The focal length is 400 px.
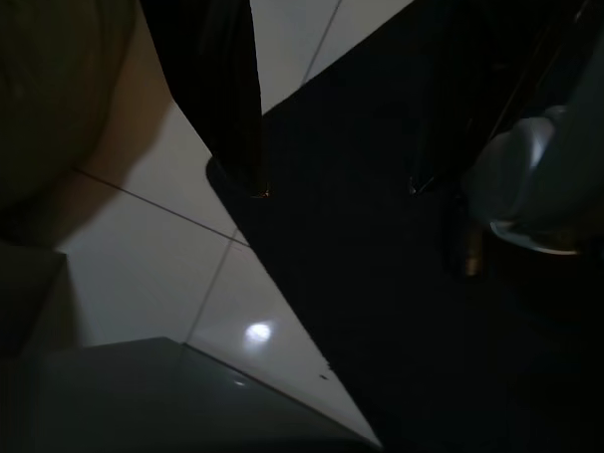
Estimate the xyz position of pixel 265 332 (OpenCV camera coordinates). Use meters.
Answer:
(-0.060, 0.175, 0.649)

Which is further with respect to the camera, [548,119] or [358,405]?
[358,405]

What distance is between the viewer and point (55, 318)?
779 millimetres

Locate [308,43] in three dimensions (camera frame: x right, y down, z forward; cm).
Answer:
(1.1, -32.0, 69.7)

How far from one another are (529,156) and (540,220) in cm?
4.1

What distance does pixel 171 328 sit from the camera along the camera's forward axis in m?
0.69

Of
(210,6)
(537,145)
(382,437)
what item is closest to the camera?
(210,6)

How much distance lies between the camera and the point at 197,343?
26.23 inches

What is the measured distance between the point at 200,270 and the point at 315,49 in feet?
1.42

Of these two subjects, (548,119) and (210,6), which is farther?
(548,119)

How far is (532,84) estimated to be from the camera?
6.8cm

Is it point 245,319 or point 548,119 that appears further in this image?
point 245,319

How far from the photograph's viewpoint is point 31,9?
1.540 ft

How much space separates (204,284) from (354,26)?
515mm

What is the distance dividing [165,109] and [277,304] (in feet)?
1.40

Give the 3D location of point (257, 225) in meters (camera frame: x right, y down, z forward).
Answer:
(-0.075, -0.001, 0.673)

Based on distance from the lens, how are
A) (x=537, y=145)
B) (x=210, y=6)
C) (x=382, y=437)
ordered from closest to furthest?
(x=210, y=6)
(x=537, y=145)
(x=382, y=437)

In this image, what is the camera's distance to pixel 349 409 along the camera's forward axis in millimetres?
611

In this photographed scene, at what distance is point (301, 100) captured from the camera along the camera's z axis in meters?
0.69

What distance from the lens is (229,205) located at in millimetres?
689

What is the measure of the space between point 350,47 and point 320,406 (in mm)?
600

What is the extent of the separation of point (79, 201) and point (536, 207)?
0.81 metres

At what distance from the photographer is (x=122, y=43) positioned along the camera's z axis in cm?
74.1
